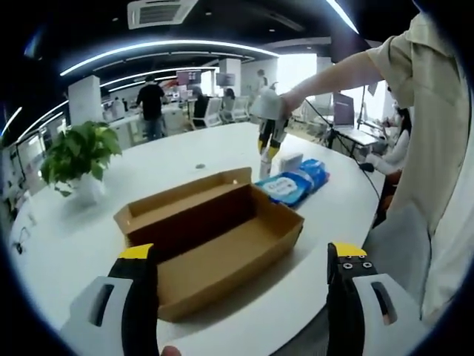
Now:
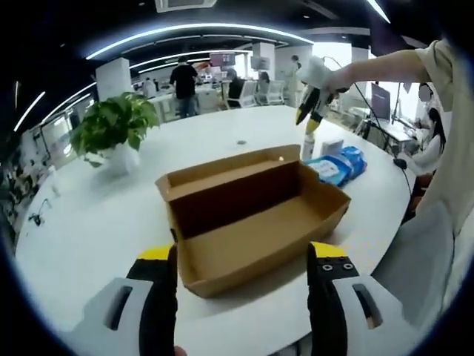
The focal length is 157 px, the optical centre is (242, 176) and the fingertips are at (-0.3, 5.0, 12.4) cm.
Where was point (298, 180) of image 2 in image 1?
[252, 202]
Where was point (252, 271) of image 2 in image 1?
[206, 296]
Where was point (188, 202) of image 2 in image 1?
[148, 232]
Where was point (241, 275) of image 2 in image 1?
[196, 300]
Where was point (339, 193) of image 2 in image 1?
[291, 213]
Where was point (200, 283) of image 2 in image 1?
[164, 307]
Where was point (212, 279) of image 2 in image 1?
[175, 303]
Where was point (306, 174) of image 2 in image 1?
[259, 197]
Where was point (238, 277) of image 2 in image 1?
[193, 302]
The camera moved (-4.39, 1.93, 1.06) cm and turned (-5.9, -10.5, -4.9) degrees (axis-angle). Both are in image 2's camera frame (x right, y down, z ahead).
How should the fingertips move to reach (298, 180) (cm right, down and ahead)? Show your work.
In image 1: (252, 202)
Lens distortion: too large to triangulate
Depth ≈ 35.5 cm
Right of the camera ≈ 13.1 cm
Down from the camera ≈ 0.9 cm
Offset = (right, down, depth) − fingertips = (13.1, 0.9, 35.5) − (-0.3, 5.0, 12.4) = (13.4, -4.1, 23.1) cm
If I closed now, would that point be between the fingertips? no
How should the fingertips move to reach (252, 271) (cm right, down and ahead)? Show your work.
In image 1: (206, 296)
Lens distortion: too large to triangulate
Depth ≈ 18.1 cm
Right of the camera ≈ 1.4 cm
Down from the camera ≈ 12.5 cm
Offset = (right, down, depth) − fingertips = (1.4, 12.5, 18.1) − (-0.3, 5.0, 12.4) = (1.7, 7.5, 5.7) cm
If I closed now, would that point be between the fingertips? no
